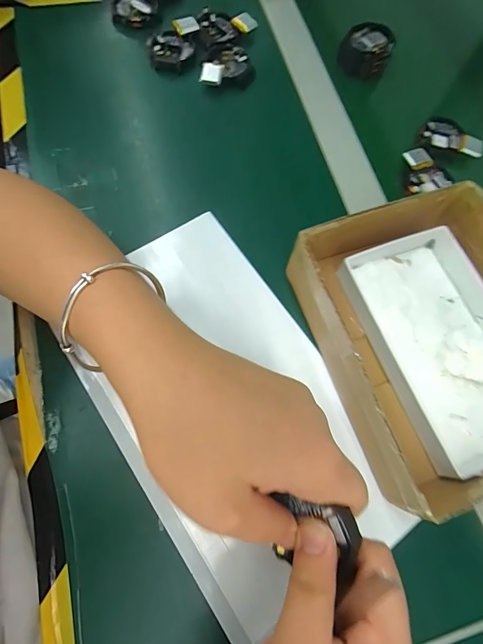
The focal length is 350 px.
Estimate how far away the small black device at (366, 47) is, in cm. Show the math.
Edge pixels: (366, 22), (366, 80)
Real size ≈ 6.6 cm
Apparent size = 80 - 22 = 58 px
Distance = focal length * real size / apparent size = 350 * 6.6 / 58 = 39.8 cm
